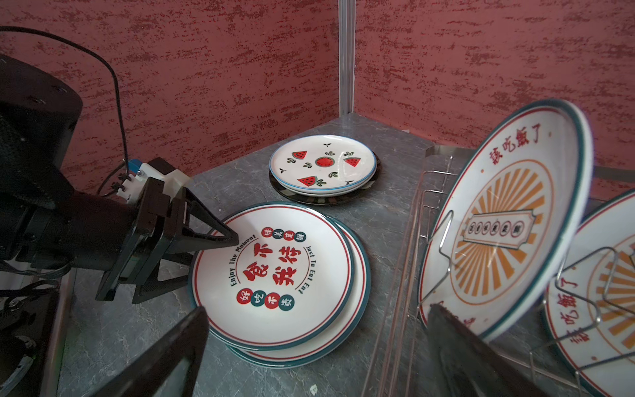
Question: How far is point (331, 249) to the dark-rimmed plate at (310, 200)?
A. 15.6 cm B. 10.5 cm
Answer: B

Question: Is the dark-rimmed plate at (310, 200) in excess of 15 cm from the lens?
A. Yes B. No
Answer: A

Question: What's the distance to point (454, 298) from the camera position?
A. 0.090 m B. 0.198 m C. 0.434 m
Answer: B

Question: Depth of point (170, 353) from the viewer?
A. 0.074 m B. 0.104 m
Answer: A

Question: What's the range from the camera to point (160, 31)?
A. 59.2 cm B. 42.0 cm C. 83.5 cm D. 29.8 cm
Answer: B

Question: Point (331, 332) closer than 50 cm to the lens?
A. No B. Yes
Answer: B

